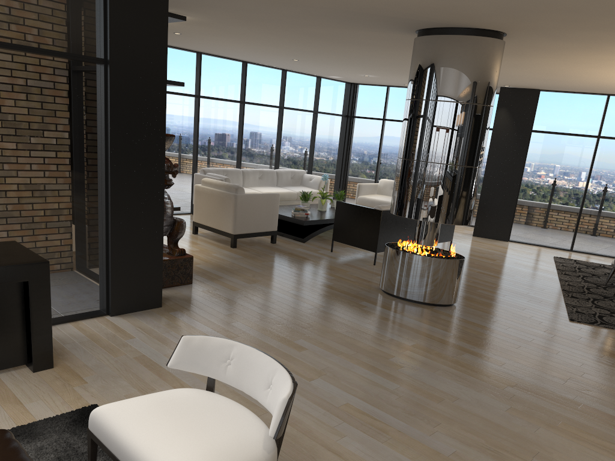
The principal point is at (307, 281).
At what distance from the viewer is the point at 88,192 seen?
4.20 m

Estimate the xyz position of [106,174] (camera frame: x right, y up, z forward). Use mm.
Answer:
(-1594, 844, 4208)

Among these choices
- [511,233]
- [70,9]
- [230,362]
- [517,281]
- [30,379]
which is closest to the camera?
[230,362]

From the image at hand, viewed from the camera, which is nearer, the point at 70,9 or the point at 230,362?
the point at 230,362

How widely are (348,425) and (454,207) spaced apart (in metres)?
2.98

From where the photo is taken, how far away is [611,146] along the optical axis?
30.0ft

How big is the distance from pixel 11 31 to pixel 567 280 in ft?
22.9

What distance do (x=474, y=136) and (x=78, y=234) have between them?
3.74m

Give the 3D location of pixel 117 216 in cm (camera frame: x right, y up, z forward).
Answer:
(-155, 52, 431)

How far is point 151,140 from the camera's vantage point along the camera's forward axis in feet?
14.3

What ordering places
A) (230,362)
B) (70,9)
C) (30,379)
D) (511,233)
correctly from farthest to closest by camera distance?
(511,233) > (70,9) > (30,379) > (230,362)

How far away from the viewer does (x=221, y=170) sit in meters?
9.46

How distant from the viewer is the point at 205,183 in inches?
302

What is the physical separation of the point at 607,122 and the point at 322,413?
843cm

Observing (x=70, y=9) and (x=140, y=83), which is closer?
(x=70, y=9)

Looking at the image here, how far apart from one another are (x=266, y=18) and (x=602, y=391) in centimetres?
466

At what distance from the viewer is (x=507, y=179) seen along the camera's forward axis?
9.77 m

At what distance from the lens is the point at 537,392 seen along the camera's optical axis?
390 cm

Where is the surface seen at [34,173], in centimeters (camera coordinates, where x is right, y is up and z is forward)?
(-200, 79, 388)

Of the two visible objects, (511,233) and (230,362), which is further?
(511,233)

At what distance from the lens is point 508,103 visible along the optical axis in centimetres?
949

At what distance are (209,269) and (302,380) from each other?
9.40 feet

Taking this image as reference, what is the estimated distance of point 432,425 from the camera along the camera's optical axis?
331 centimetres
